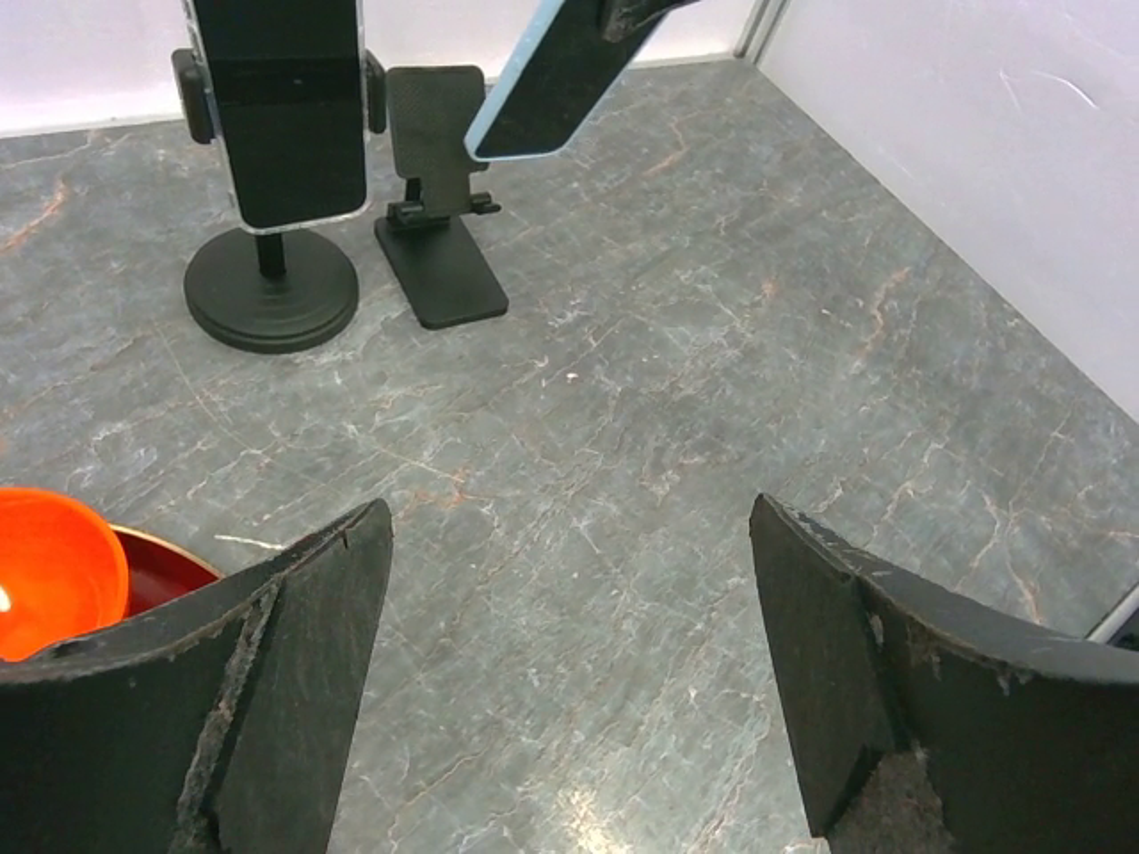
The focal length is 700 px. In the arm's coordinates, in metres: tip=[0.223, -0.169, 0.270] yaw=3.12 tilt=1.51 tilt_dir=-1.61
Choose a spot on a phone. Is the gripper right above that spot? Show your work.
Phone: at (559, 72)
Spot straight below the gripper: (458, 758)
Gap right in the picture ≈ 0.007 m
Gap up in the picture ≈ 0.317 m
Picture right, in the arm's axes = (cos(yaw), sin(yaw)) = (cos(3.12), sin(3.12)) = (-1.000, 0.022)
Picture up, in the arm's axes = (-sin(yaw), cos(yaw)) = (-0.022, -1.000)
Move = gap right · picture right + gap up · picture up = 0.007 · (-1.000, 0.022) + 0.317 · (-0.022, -1.000) = (-0.014, -0.317) m
Target = tip + move = (0.223, -0.169) + (-0.014, -0.317) = (0.209, -0.486) m
Distance to move = √((-0.014)² + (-0.317)²) = 0.317 m
Lined up (within 0.02 m)? 0.317 ≥ 0.02, so no
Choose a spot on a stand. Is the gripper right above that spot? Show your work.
Stand: at (449, 283)
Spot straight below the gripper: (458, 758)
Gap right in the picture ≈ -0.040 m
Gap up in the picture ≈ 0.325 m
Picture right, in the arm's axes = (cos(yaw), sin(yaw)) = (cos(3.12), sin(3.12)) = (-1.000, 0.022)
Picture up, in the arm's axes = (-sin(yaw), cos(yaw)) = (-0.022, -1.000)
Move = gap right · picture right + gap up · picture up = -0.040 · (-1.000, 0.022) + 0.325 · (-0.022, -1.000) = (0.033, -0.326) m
Target = tip + move = (0.223, -0.169) + (0.033, -0.326) = (0.256, -0.495) m
Distance to move = √(0.033² + (-0.326)²) = 0.328 m
Lined up (within 0.02 m)? 0.328 ≥ 0.02, so no
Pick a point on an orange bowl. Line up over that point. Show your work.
Orange bowl: at (64, 579)
Spot straight below the gripper: (458, 758)
Gap right in the picture ≈ -0.198 m
Gap up in the picture ≈ 0.065 m
Picture right, in the arm's axes = (cos(yaw), sin(yaw)) = (cos(3.12), sin(3.12)) = (-1.000, 0.022)
Picture up, in the arm's axes = (-sin(yaw), cos(yaw)) = (-0.022, -1.000)
Move = gap right · picture right + gap up · picture up = -0.198 · (-1.000, 0.022) + 0.065 · (-0.022, -1.000) = (0.197, -0.069) m
Target = tip + move = (0.223, -0.169) + (0.197, -0.069) = (0.420, -0.238) m
Distance to move = √(0.197² + (-0.069)²) = 0.209 m
Already lined up (within 0.02 m)? 0.209 ≥ 0.02, so no
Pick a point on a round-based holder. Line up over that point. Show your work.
Round-based holder: at (274, 292)
Spot straight below the gripper: (458, 758)
Gap right in the picture ≈ -0.153 m
Gap up in the picture ≈ 0.278 m
Picture right, in the arm's axes = (cos(yaw), sin(yaw)) = (cos(3.12), sin(3.12)) = (-1.000, 0.022)
Picture up, in the arm's axes = (-sin(yaw), cos(yaw)) = (-0.022, -1.000)
Move = gap right · picture right + gap up · picture up = -0.153 · (-1.000, 0.022) + 0.278 · (-0.022, -1.000) = (0.147, -0.281) m
Target = tip + move = (0.223, -0.169) + (0.147, -0.281) = (0.370, -0.450) m
Distance to move = √(0.147² + (-0.281)²) = 0.317 m
Already lined up (within 0.02 m)? 0.317 ≥ 0.02, so no
